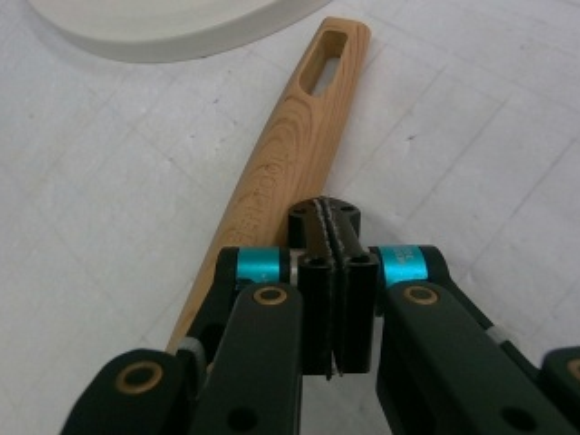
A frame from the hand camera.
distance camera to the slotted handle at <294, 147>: 11.2 cm
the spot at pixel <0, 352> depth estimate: 13.3 cm
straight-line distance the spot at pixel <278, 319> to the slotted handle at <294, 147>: 6.1 cm
